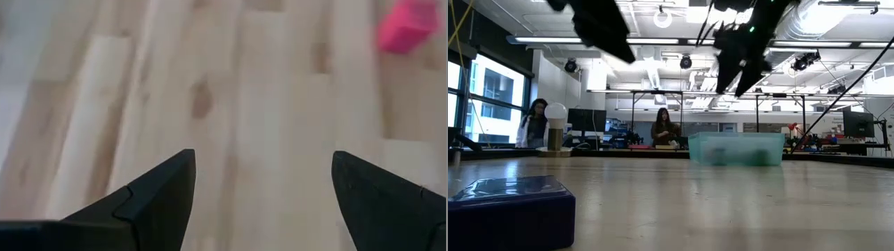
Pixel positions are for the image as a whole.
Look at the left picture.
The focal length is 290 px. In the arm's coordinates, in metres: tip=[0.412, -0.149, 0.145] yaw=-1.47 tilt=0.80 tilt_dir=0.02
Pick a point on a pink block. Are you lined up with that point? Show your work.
Pink block: pixel (407, 21)
Going straight down, the gripper lands at: (238, 213)
Gap right in the picture ≈ 0.135 m
Gap up in the picture ≈ 0.143 m
Picture right, in the arm's axes = (cos(yaw), sin(yaw)) = (cos(-1.47), sin(-1.47)) = (0.101, -0.995)
Picture up, in the arm's axes = (-sin(yaw), cos(yaw)) = (0.995, 0.101)
Move = gap right × picture right + gap up × picture up = 0.135 × (0.101, -0.995) + 0.143 × (0.995, 0.101) = (0.156, -0.120) m
Target = tip + move = (0.412, -0.149) + (0.156, -0.120) = (0.568, -0.269) m
Length of the move = √(0.156² + (-0.120)²) = 0.197 m
Lined up (within 0.02 m)? 0.197 ≥ 0.02, so no
